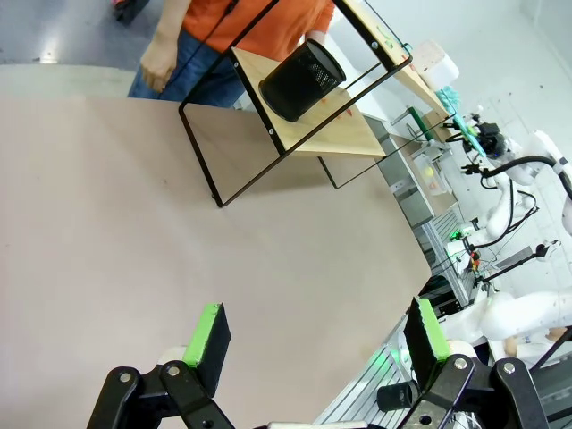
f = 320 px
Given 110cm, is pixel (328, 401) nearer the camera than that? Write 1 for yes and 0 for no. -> 1
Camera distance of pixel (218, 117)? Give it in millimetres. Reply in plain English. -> Relative to the camera, pixel (218, 117) sits at a depth of 629mm.
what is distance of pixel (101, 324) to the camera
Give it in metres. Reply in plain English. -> The z-distance from the camera to pixel (101, 324) is 0.311m.
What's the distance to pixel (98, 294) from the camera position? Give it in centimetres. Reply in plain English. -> The z-distance from the camera to pixel (98, 294) is 32.5cm.
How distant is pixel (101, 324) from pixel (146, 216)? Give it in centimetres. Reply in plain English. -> The segment joining pixel (146, 216) and pixel (101, 324) has a length of 16.9cm.
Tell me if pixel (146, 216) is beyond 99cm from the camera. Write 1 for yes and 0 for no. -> 0
